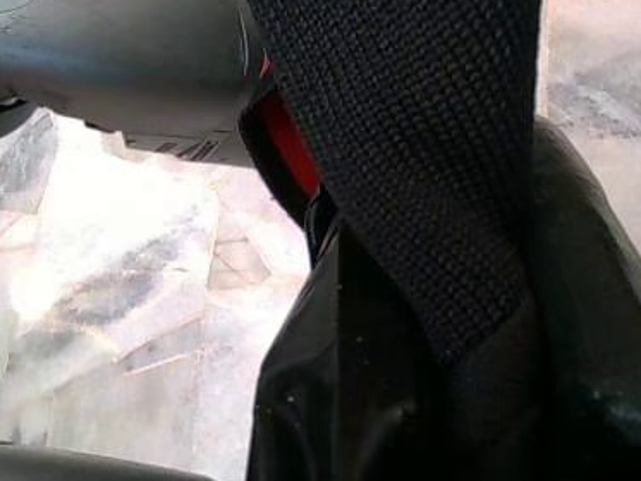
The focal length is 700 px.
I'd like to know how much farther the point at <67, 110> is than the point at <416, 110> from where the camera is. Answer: 23.3 centimetres.
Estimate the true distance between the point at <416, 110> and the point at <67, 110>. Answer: 26.1 centimetres.
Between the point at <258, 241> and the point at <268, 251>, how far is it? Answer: 2.5 centimetres.
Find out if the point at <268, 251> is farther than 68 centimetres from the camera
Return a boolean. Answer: True
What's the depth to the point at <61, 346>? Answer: 111.4 centimetres.
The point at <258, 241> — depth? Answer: 103.7 centimetres.
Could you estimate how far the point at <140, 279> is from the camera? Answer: 109.8 centimetres.
